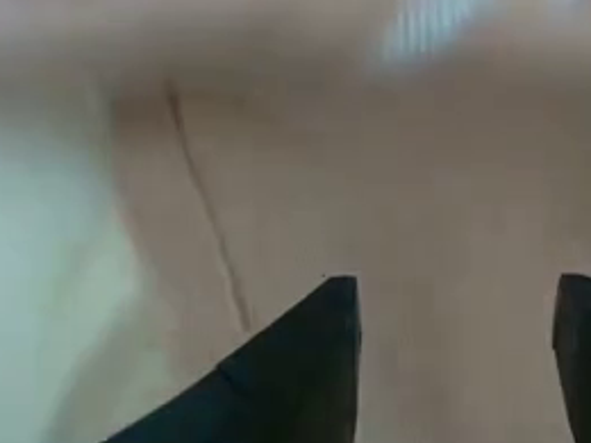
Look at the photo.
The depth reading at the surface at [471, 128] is 14.8 centimetres.
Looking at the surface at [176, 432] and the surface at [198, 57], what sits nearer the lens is the surface at [176, 432].
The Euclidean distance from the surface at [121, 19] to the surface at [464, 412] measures 10.2 centimetres.
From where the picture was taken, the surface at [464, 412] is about 13.9 centimetres away.
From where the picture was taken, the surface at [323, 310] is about 9.1 centimetres away.
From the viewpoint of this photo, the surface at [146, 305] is 14.6 centimetres away.
